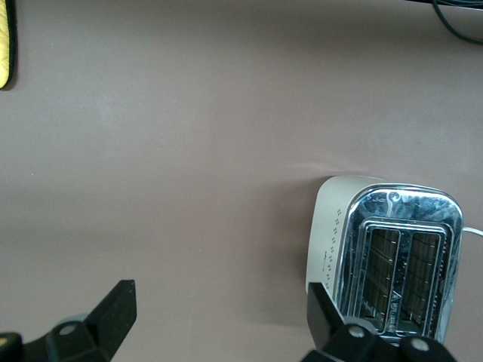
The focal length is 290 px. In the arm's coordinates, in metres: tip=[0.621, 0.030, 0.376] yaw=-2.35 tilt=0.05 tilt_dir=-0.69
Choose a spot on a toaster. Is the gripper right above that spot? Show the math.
Toaster: at (385, 244)
Going straight down, the gripper lands at: (236, 200)
Offset right in the picture ≈ 0.201 m
Offset up in the picture ≈ -0.042 m
Picture right, in the arm's axes = (cos(yaw), sin(yaw)) = (cos(-2.35), sin(-2.35)) = (-0.703, -0.711)
Picture up, in the arm's axes = (-sin(yaw), cos(yaw)) = (0.711, -0.703)
Move = offset right · picture right + offset up · picture up = 0.201 · (-0.703, -0.711) + (-0.042) · (0.711, -0.703) = (-0.171, -0.113) m
Goal = tip + move = (0.621, 0.030) + (-0.171, -0.113) = (0.450, -0.083) m
Length of the move = √((-0.171)² + (-0.113)²) = 0.205 m
Lined up (within 0.02 m)? 0.205 ≥ 0.02, so no
